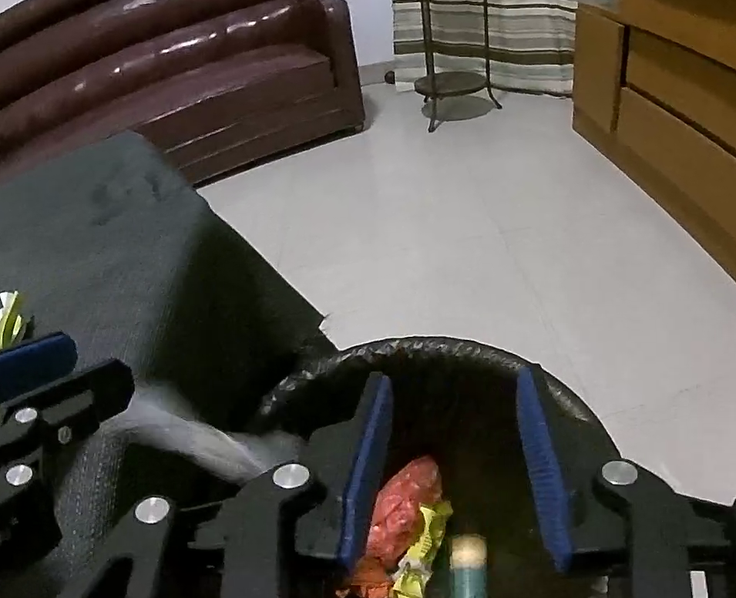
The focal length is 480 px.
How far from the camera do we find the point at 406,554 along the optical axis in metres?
0.300

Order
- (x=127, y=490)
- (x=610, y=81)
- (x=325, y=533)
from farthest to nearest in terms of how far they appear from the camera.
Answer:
(x=610, y=81) > (x=127, y=490) > (x=325, y=533)

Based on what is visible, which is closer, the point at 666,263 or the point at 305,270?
the point at 666,263

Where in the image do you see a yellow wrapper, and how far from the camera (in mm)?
(422, 559), 294 mm

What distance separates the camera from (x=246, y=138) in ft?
5.218

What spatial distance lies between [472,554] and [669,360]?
0.696m

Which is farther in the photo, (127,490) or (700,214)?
(700,214)

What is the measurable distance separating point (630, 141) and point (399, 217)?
27.58 inches

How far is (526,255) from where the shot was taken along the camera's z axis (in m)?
1.069

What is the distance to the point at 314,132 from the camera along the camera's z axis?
5.476 feet

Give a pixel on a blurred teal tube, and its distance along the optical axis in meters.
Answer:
(469,578), 0.265 meters

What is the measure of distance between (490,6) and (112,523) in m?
1.973

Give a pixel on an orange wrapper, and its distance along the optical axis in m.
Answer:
[403, 505], 0.314 m

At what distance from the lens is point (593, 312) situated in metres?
0.897

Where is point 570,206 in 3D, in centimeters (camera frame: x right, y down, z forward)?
(54.1, -24.8, 117.6)

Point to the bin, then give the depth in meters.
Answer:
[323,367], 0.303 meters

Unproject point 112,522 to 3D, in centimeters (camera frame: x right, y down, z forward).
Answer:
(-9.3, 7.7, 13.5)

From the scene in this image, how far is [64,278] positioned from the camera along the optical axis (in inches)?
9.65

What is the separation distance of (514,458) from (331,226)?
3.573 ft

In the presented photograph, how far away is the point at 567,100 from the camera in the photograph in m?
1.707

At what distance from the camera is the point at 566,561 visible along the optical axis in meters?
0.061
